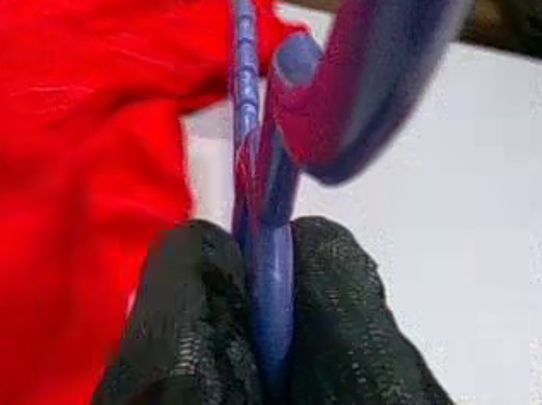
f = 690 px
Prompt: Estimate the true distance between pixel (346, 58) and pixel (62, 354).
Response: Somewhere around 20.6 cm.

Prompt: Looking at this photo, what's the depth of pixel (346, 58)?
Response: Somewhere near 5.2 cm.

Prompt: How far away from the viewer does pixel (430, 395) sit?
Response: Pixel (430, 395) sits about 6.6 cm away.

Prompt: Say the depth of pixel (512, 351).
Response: Roughly 31.9 cm.

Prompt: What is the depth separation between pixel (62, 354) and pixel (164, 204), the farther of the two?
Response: Approximately 9.2 cm.

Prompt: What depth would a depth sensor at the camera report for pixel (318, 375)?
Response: I'd say 6.6 cm.

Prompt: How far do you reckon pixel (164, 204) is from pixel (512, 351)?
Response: Just about 16.9 cm.

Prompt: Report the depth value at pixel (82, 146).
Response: About 32.5 cm from the camera.

